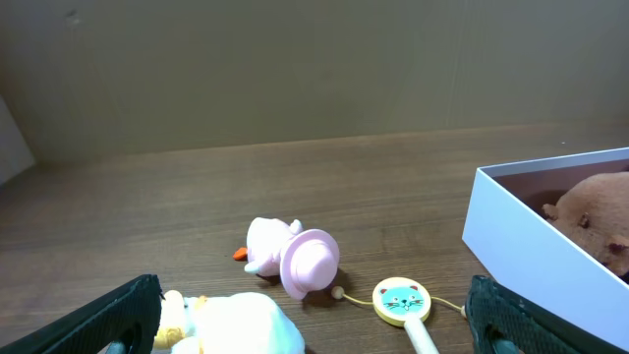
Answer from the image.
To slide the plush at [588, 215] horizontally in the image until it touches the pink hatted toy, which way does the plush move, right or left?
left
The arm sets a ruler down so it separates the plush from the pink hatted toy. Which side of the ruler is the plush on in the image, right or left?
right
